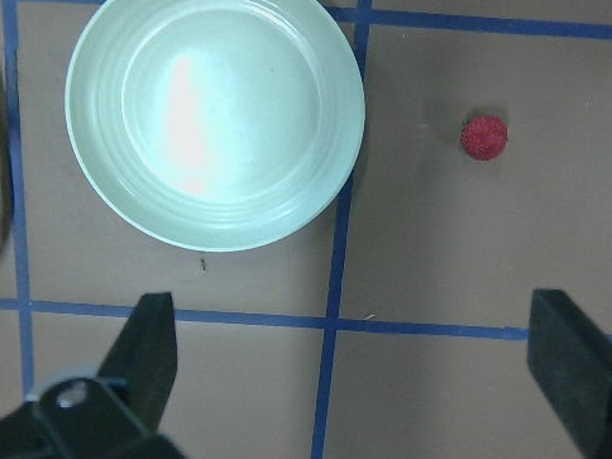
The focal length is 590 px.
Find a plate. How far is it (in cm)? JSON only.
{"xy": [215, 106], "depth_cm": 41.4}
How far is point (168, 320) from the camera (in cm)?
13.8
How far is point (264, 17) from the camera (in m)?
0.395
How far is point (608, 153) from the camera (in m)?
0.431
